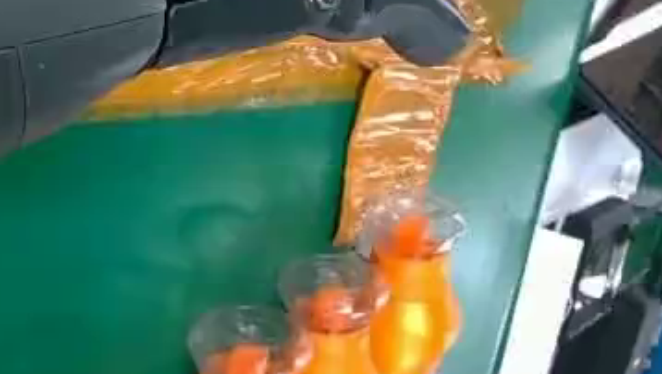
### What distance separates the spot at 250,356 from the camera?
0.380 metres

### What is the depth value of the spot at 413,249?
0.485 metres

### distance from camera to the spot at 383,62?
0.497 metres

